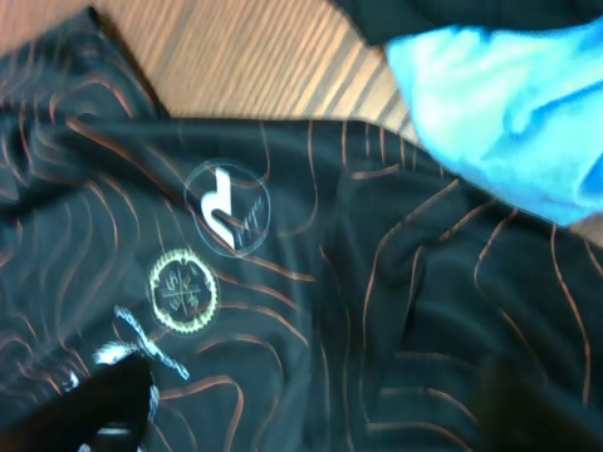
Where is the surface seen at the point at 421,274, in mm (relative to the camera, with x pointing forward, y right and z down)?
(163, 49, 20)

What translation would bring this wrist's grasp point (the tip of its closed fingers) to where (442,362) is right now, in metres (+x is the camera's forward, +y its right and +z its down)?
(0.066, 0.054, 0.020)

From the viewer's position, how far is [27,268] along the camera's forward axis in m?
0.25

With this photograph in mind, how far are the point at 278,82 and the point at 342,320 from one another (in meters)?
0.11

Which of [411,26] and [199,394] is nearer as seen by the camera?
[411,26]

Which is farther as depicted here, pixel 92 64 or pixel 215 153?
pixel 92 64

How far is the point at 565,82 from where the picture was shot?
12.1 cm

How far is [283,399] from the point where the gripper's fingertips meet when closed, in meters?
0.11

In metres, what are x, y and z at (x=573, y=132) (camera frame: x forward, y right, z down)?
(0.123, 0.085, -0.029)

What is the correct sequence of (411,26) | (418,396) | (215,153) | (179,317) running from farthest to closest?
(179,317) → (215,153) → (418,396) → (411,26)

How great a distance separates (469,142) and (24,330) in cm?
27.2

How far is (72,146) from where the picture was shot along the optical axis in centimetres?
21.1

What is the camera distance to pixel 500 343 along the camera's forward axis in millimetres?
153

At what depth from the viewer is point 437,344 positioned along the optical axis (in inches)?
6.37

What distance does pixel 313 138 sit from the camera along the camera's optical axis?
0.564 ft

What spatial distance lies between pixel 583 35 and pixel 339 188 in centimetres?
9.7

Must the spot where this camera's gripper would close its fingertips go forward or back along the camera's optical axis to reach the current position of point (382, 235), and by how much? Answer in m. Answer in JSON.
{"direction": "forward", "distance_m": 0.074}

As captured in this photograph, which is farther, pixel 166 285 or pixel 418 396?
pixel 166 285

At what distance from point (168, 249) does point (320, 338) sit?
90 mm

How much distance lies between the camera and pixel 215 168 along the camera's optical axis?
0.628ft

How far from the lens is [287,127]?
6.96 inches

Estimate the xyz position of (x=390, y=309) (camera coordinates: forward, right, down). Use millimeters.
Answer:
(168, 37, 35)

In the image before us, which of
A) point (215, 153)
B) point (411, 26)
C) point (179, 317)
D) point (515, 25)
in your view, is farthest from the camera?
point (179, 317)

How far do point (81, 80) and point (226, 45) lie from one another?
8.2 cm

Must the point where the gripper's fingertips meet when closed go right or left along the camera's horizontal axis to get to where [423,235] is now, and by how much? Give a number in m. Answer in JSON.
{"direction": "right", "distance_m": 0.046}

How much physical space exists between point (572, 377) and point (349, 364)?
84 millimetres

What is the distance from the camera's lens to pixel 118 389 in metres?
0.08
